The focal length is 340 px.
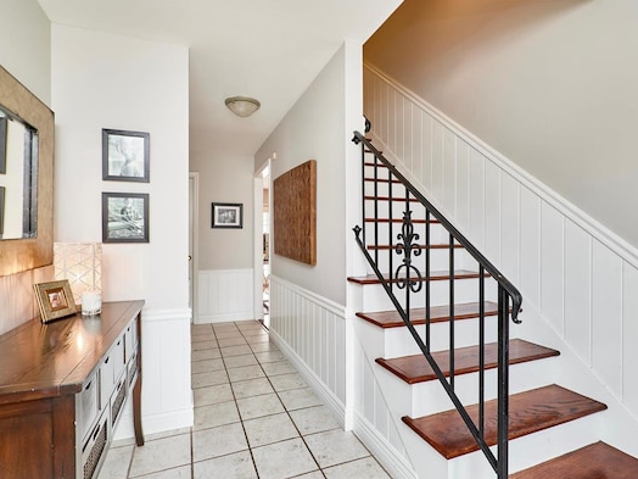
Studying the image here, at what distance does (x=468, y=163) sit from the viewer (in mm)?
2433

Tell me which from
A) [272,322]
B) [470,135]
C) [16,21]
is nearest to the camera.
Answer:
[16,21]

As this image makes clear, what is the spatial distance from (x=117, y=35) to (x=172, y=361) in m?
2.03

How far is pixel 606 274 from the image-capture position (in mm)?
1672

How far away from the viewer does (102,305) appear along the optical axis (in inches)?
75.6

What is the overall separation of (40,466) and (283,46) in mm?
2339

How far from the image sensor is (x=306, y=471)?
1.74 meters

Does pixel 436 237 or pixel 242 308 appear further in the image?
pixel 242 308

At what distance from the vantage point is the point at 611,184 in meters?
1.67

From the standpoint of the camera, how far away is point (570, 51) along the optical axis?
183 cm

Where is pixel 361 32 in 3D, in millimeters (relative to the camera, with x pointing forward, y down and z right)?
(2076, -1266, 257)

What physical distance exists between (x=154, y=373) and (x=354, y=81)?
7.42ft

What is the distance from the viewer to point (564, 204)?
1.85m

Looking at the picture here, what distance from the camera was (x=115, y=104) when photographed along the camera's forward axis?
202 cm

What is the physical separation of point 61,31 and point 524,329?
3.26 metres

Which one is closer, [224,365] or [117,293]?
[117,293]

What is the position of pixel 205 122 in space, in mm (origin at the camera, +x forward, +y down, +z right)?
(3675, -1269, -1241)

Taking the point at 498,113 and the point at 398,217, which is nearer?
the point at 498,113

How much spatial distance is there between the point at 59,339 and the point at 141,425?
40.3 inches

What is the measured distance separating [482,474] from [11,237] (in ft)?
7.24

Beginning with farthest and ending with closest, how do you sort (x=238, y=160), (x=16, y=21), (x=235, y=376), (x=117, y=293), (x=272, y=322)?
(x=238, y=160), (x=272, y=322), (x=235, y=376), (x=117, y=293), (x=16, y=21)

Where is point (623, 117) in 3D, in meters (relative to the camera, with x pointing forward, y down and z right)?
(1.61, -0.58, 1.45)

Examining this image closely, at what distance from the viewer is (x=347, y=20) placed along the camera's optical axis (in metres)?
1.94
